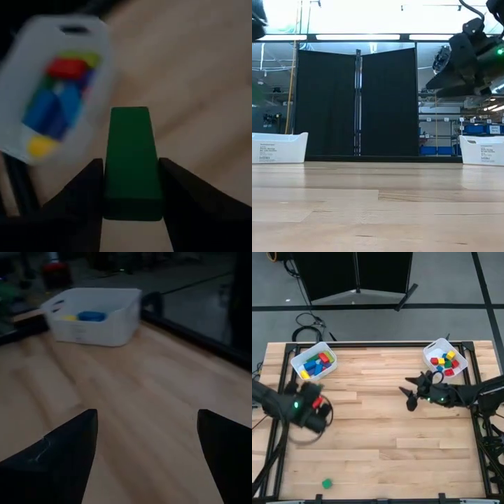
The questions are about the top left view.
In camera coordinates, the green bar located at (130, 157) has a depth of 4.0 in.
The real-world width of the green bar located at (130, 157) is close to 0.9 in.
